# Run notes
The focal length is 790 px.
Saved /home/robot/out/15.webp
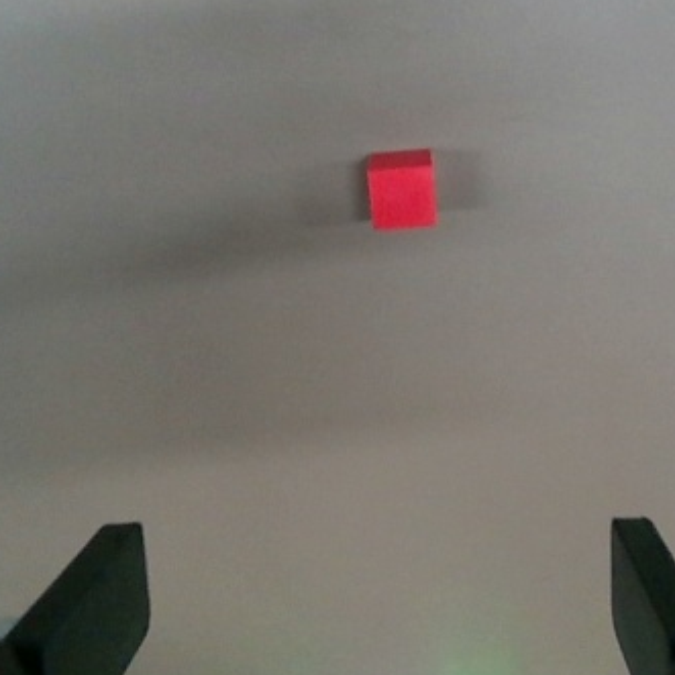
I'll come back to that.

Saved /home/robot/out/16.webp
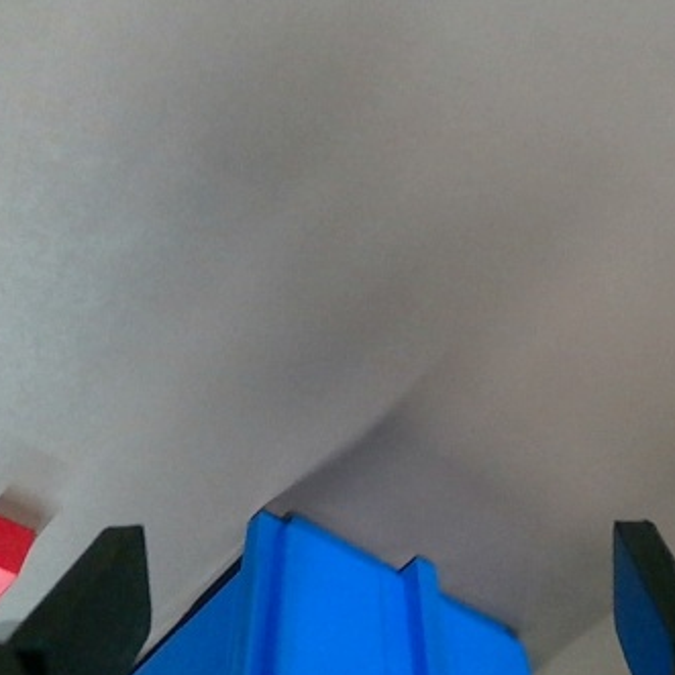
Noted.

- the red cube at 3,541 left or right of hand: left
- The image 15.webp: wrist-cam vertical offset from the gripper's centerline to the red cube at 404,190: 2.4 inches up
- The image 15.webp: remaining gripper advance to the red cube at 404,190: 10.7 inches
